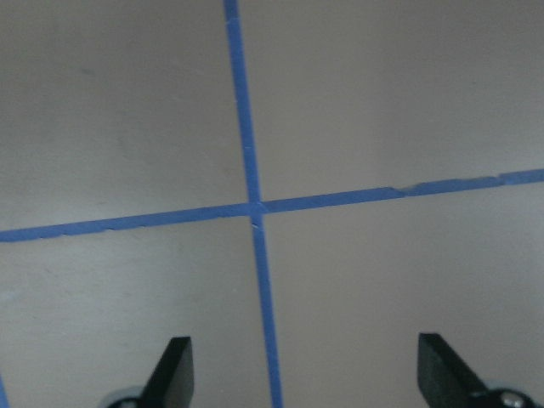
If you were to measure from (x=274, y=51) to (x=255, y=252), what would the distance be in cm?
15.2

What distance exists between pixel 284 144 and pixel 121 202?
13.3cm

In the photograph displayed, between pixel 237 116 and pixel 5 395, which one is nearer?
pixel 237 116

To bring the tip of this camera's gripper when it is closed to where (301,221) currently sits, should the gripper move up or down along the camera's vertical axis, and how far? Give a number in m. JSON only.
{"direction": "up", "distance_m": 0.044}

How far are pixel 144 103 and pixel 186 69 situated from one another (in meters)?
0.040

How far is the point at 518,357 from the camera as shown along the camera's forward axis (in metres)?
0.338

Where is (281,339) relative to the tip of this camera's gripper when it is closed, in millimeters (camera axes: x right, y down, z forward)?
(-5, 56, 172)

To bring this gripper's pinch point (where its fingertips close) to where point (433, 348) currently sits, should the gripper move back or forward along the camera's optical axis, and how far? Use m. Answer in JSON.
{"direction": "back", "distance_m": 0.027}

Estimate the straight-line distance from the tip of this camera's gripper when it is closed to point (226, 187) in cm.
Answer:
16.7

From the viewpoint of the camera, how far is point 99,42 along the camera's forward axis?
0.280 meters

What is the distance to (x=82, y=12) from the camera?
275mm

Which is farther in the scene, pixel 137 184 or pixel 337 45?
pixel 137 184

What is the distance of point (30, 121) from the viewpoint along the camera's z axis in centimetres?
29.1

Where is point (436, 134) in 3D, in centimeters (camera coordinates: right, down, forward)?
(12.2, -5.2, 29.6)

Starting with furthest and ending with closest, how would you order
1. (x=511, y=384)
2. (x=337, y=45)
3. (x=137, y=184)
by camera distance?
(x=511, y=384), (x=137, y=184), (x=337, y=45)

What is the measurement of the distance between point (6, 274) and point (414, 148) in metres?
0.337

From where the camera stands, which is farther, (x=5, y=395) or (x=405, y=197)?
(x=5, y=395)

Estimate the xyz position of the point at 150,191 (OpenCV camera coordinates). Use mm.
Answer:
(-95, -9, 303)

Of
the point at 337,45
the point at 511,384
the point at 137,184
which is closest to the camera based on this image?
the point at 337,45

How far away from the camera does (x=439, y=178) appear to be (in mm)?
303

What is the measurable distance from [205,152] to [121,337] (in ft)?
0.562

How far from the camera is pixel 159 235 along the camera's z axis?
0.311 m

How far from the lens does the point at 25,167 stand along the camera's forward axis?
298 mm

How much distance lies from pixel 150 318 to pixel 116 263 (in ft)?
0.174

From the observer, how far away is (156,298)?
0.323 meters

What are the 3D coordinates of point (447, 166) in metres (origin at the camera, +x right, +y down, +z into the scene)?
(0.132, -0.029, 0.301)

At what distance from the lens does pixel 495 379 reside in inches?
13.49
